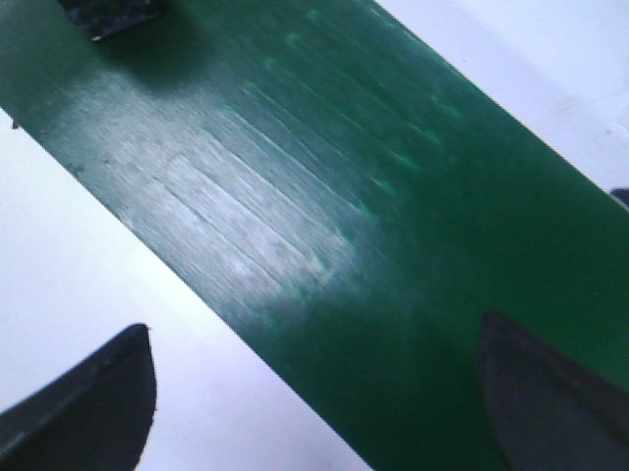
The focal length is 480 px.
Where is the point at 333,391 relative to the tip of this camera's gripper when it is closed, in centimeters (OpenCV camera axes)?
(0.6, 3.5, 7.8)

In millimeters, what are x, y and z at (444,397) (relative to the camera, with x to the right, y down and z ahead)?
(53, 70, 195)

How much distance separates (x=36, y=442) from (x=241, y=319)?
12.9cm

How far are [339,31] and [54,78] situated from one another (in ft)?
0.41

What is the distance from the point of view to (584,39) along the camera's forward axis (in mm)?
294

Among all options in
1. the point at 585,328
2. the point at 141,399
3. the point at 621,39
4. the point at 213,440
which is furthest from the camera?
the point at 621,39

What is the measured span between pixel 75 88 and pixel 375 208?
0.14 meters

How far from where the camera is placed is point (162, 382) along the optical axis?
26.2cm

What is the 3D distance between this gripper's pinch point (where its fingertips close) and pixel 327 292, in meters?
0.08

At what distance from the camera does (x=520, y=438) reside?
9.7 centimetres

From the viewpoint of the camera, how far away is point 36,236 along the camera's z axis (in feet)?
0.89

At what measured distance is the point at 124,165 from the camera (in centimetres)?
20.6

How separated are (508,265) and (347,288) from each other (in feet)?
0.22

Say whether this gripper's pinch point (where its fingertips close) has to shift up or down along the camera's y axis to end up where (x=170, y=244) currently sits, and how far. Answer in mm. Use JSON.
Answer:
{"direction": "up", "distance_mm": 23}

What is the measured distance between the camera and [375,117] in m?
0.21

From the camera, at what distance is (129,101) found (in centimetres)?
21.0

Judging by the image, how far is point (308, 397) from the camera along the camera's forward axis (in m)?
0.20

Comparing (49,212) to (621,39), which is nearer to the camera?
(49,212)

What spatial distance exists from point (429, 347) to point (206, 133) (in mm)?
130

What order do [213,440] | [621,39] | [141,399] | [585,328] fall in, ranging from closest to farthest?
[141,399] < [585,328] < [213,440] < [621,39]

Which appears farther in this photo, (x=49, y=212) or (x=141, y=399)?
(x=49, y=212)

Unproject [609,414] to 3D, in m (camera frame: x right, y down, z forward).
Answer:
(0.044, 0.028, 0.072)

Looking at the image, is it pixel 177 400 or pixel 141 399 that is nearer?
pixel 141 399

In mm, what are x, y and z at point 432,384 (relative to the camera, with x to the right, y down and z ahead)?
(49, 64, 196)

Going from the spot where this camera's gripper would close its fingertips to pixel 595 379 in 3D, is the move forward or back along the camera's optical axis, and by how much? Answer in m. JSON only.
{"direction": "back", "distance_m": 0.032}

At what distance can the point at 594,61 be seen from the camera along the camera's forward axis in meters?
0.29

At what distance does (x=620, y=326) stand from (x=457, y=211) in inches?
3.14
